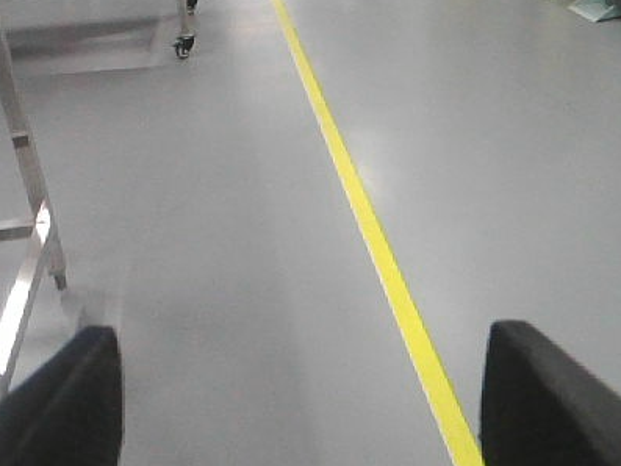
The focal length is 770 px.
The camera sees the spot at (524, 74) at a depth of 300.9 cm.
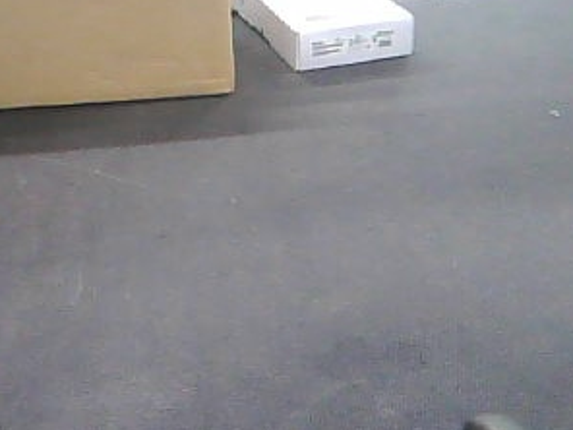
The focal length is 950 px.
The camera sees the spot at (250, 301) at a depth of 64.7 cm.
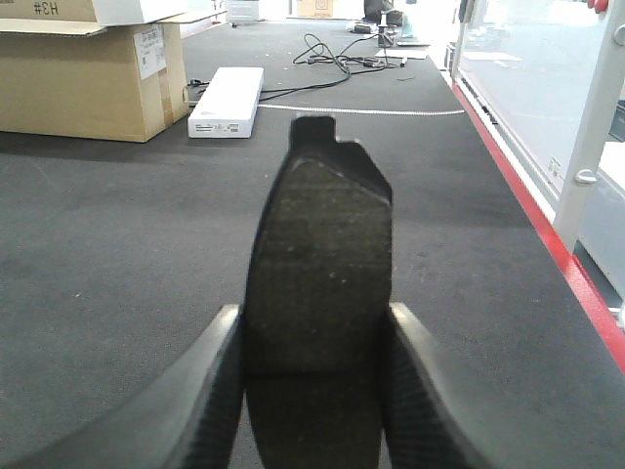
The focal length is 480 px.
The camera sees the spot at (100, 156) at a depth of 99.1 cm.
